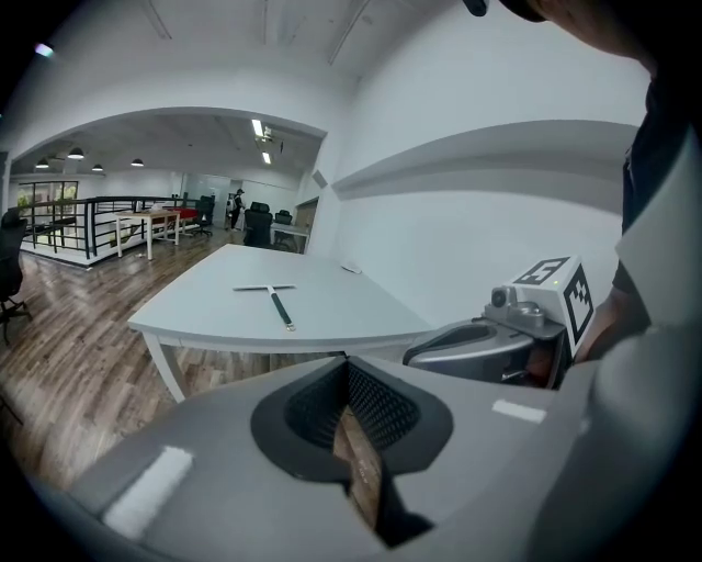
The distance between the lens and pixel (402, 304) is 31.5 inches.
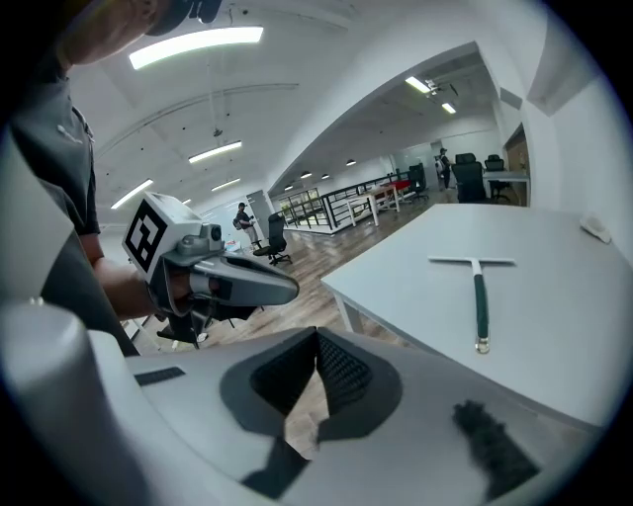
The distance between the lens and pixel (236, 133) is 122.1 inches.
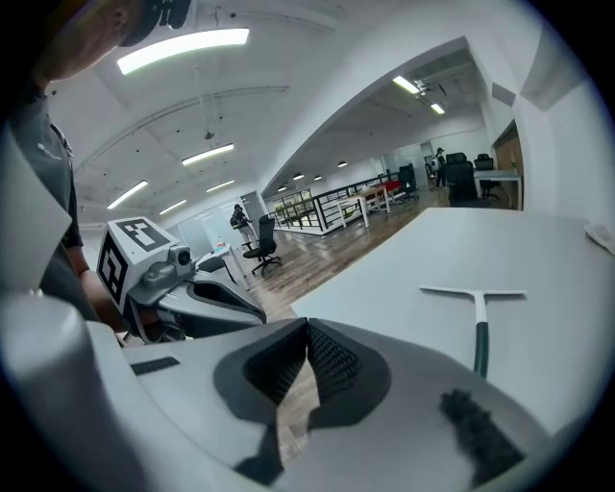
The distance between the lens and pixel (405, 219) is 107.8 inches.
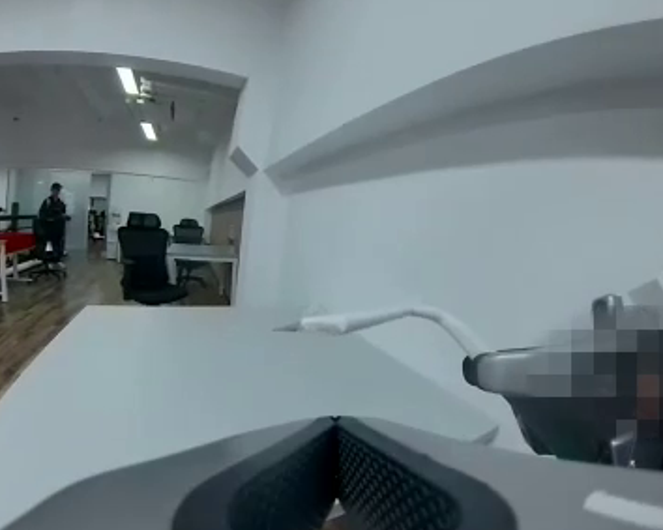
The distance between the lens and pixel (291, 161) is 58.1 inches.
